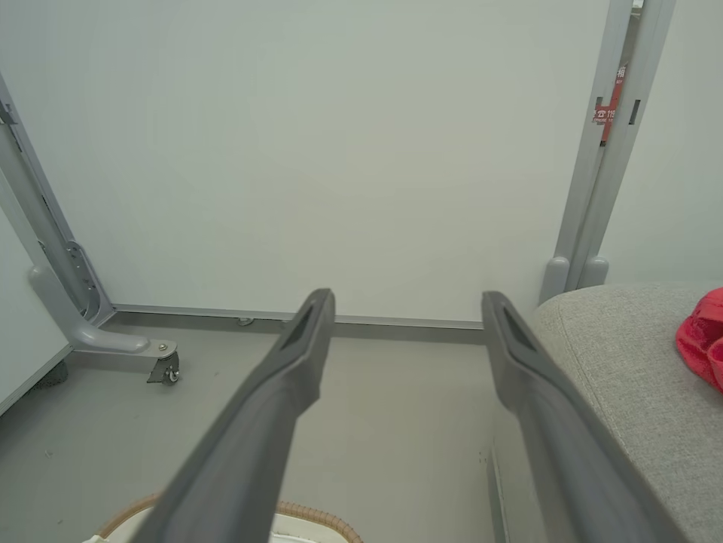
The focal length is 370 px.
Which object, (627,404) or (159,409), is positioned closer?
(627,404)

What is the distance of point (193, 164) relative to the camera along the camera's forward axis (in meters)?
0.656

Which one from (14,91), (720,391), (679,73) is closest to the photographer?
(720,391)

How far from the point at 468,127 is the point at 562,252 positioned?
27.6 centimetres

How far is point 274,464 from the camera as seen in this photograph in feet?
0.236

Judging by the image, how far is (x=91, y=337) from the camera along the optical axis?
2.408 feet

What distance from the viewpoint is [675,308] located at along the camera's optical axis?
0.318m

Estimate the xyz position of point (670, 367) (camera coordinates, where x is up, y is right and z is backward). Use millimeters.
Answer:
(-75, 240, -263)

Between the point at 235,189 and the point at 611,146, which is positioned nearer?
the point at 611,146

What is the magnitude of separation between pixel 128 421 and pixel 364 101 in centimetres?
68.8

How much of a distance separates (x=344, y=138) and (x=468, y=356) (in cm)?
48.6

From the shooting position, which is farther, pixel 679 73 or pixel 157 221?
pixel 157 221

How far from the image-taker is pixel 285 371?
0.082 m

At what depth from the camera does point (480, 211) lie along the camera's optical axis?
612 millimetres

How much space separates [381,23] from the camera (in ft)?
1.641

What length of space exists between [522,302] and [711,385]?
1.479 feet

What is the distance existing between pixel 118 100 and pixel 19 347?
44.7 centimetres

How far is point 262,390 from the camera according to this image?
7.7 centimetres

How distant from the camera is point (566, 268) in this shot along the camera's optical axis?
62.2 cm

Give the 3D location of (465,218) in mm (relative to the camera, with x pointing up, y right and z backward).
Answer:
(92, 179, -624)

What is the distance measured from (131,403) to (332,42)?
0.721m

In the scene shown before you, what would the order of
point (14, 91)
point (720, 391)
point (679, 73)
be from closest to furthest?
point (720, 391) → point (679, 73) → point (14, 91)

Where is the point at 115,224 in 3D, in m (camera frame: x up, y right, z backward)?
(0.092, -0.477, -0.748)
